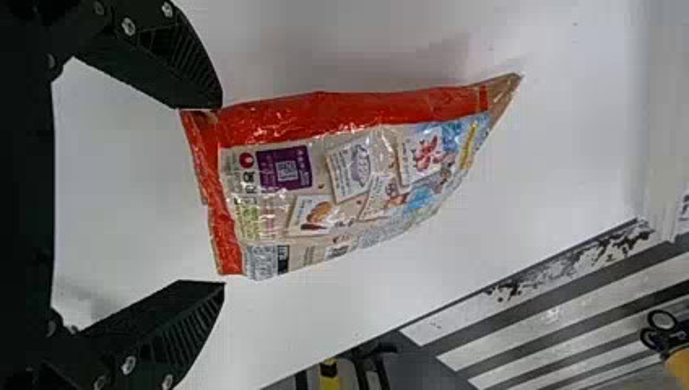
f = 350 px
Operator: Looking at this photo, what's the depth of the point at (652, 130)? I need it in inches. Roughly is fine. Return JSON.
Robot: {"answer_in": 14}
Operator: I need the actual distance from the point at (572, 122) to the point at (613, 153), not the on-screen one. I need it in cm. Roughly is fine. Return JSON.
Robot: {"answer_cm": 8}
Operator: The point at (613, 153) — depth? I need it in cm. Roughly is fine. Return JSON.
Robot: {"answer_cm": 37}
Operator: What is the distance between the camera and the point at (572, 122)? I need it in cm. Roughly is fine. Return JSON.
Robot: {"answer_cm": 33}
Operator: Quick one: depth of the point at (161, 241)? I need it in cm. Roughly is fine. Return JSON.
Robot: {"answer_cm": 33}
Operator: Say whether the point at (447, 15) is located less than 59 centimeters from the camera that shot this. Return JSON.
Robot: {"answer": true}
